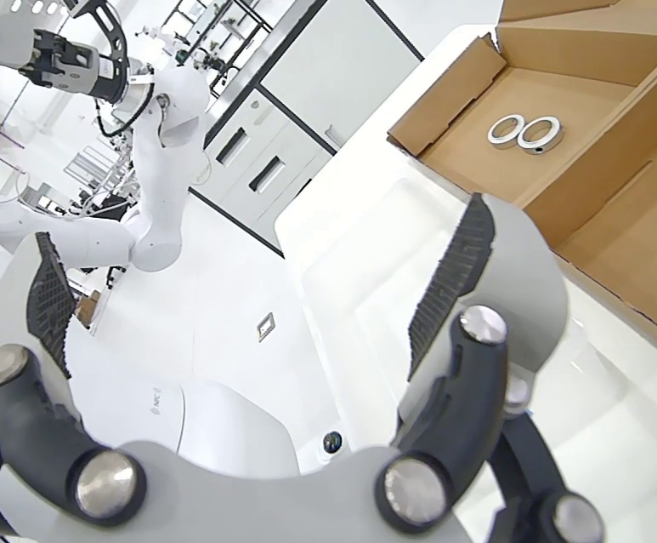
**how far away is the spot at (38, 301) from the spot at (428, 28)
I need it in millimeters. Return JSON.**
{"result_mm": 3024}

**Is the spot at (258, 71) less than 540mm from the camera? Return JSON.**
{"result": false}

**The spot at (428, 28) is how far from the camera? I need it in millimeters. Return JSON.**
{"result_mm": 2559}

